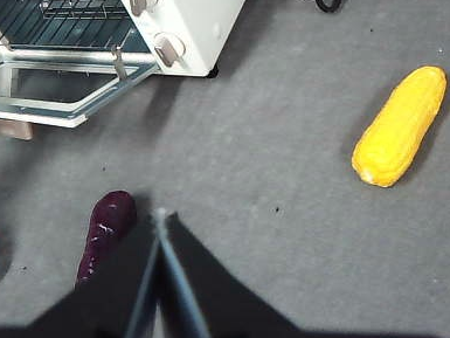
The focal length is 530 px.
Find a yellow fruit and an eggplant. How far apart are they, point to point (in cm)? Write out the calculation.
Yellow fruit: pixel (385, 151), depth ~ 44.5 cm
Eggplant: pixel (115, 213), depth ~ 51.6 cm
Offset across the image ~ 24.3 cm
Depth offset = 51.6 - 44.5 = 7.1 cm
Straight-line distance = sqrt(offset across the image**2 + depth offset**2) = sqrt(24.3**2 + 7.1**2) = 25.3 cm
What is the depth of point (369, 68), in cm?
55.1
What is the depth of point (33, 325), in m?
0.08
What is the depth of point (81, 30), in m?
0.72
